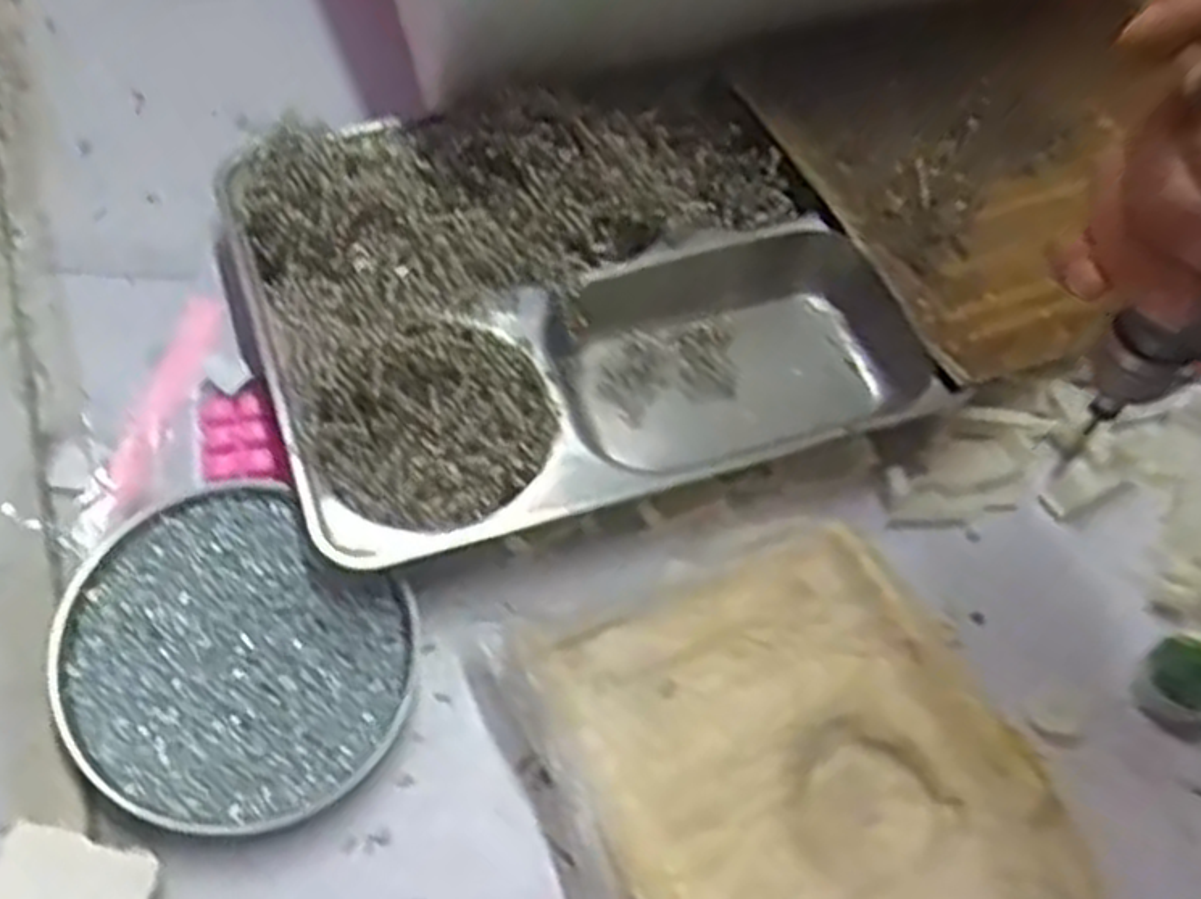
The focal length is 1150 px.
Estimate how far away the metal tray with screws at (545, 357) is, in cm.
50.3
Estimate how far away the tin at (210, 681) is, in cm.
44.7
